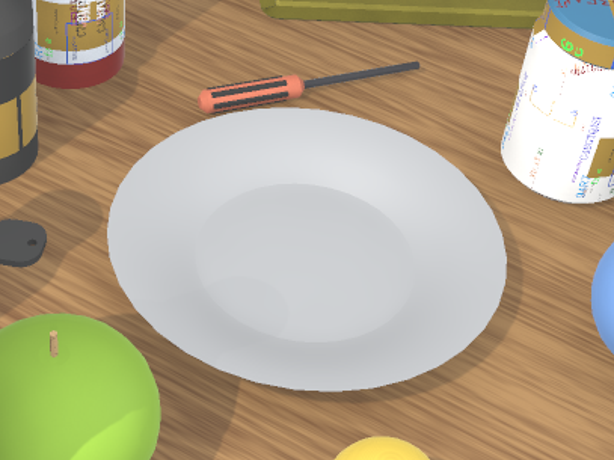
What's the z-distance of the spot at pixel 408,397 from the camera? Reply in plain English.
The distance from the camera to the spot at pixel 408,397 comes out to 50.2 centimeters.
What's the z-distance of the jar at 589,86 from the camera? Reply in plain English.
The distance from the camera to the jar at 589,86 comes out to 54.3 centimeters.
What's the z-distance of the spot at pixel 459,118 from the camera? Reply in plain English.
The distance from the camera to the spot at pixel 459,118 comes out to 63.4 centimeters.
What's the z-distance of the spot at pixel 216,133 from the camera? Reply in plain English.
The distance from the camera to the spot at pixel 216,133 comes out to 57.9 centimeters.
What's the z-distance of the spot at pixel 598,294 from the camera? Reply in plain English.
The distance from the camera to the spot at pixel 598,294 comes out to 50.4 centimeters.
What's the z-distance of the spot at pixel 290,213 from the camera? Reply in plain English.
The distance from the camera to the spot at pixel 290,213 comes out to 56.5 centimeters.
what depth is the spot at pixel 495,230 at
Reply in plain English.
Along the camera's viewing axis, the spot at pixel 495,230 is 54.9 centimeters out.
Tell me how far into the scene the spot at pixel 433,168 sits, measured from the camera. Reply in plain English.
In this image, the depth of the spot at pixel 433,168 is roughly 57.8 centimeters.
